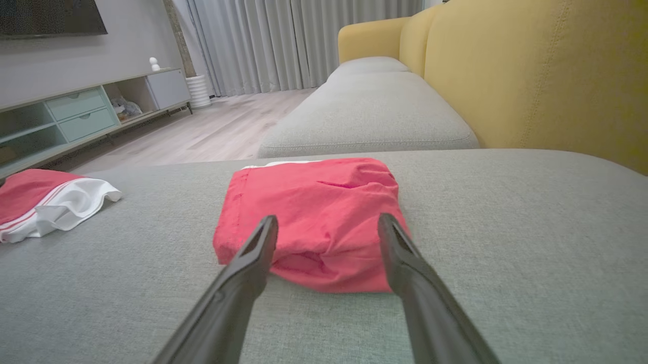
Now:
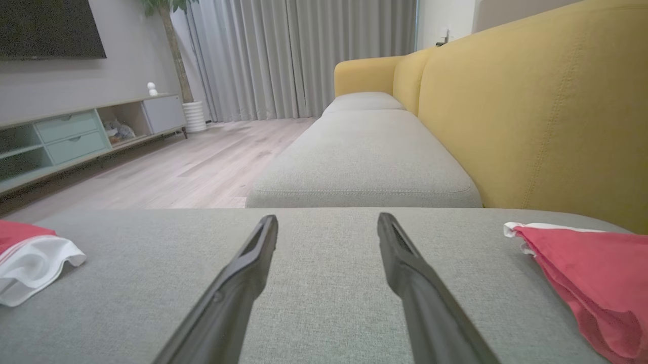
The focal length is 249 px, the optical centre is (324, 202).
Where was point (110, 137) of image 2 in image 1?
[118, 114]
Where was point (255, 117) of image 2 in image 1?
[258, 90]
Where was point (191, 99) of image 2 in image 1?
[194, 73]
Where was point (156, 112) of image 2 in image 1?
[161, 88]
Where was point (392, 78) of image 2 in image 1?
[398, 41]
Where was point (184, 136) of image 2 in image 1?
[189, 112]
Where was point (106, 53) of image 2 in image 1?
[106, 29]
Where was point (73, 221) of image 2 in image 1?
[101, 174]
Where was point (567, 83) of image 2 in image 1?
[562, 23]
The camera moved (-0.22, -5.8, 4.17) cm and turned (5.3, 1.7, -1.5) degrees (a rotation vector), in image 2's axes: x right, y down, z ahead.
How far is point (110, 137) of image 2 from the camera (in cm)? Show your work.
Same point in image 1: (118, 114)
Lens distortion: small
Without the rotation = (118, 114) rotated by (-5.3, -1.7, 1.5) degrees = (114, 132)
Shift in y = 132 − 137 = -5 px, too small to triangulate
Depth ≈ 209.0 cm
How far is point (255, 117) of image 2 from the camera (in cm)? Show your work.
Same point in image 1: (258, 90)
Lens distortion: small
Without the rotation = (258, 90) rotated by (-5.3, -1.7, 1.5) degrees = (255, 114)
Shift in y = 114 − 117 = -3 px, too small to triangulate
Depth ≈ 371.1 cm
